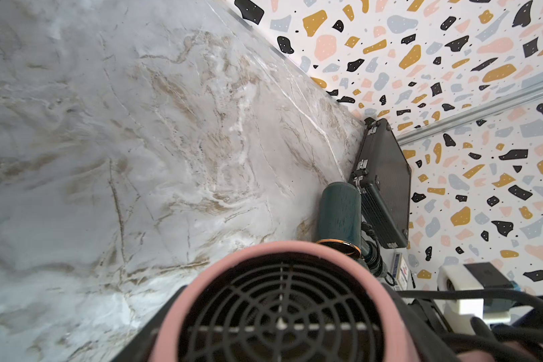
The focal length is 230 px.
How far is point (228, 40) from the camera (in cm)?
35.8
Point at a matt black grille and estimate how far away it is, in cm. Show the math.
Pixel: (286, 308)
Edges: (192, 306), (374, 307)
Span in the image = √((374 - 192)² + (307 - 306)²) = 182 px
True span ≈ 5.9 cm
Distance = focal length × true span / span in the image = 230 × 5.9 / 182 = 7.5 cm
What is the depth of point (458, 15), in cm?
42.9
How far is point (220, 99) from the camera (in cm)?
32.0
